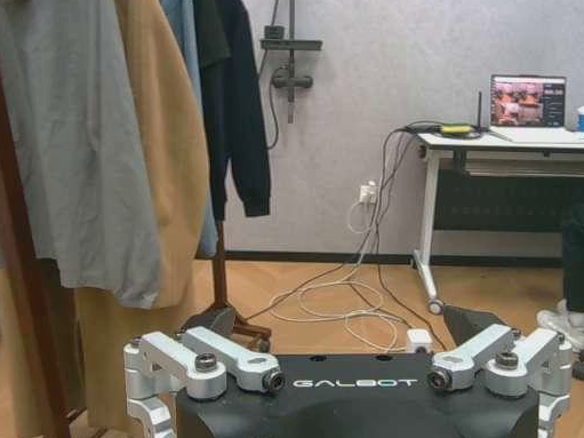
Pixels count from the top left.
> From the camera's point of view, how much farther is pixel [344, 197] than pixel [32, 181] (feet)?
About 4.7 feet.
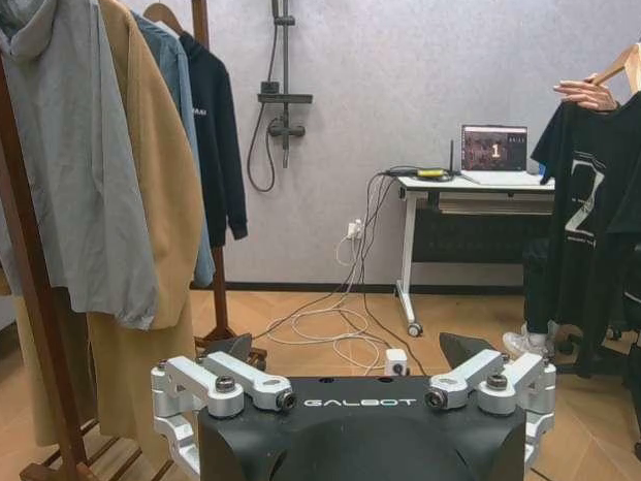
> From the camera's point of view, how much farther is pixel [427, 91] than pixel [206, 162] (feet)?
About 2.6 feet.
